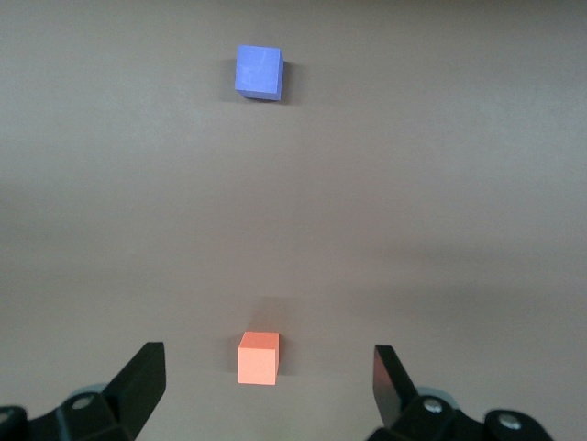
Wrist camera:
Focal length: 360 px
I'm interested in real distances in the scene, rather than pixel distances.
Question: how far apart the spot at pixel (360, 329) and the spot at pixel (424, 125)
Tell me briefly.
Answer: Estimated: 0.353 metres.

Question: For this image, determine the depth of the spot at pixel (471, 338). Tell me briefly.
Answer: Around 0.610 metres.

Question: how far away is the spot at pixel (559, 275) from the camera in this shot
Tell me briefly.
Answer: Somewhere near 0.584 metres.

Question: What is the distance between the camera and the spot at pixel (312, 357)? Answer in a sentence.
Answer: The spot at pixel (312, 357) sits about 0.628 metres away.

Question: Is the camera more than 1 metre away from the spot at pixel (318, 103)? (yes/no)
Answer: no

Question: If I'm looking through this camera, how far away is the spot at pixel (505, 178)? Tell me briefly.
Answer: 0.562 metres.

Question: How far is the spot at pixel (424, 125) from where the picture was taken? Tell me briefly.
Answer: 0.553 metres.

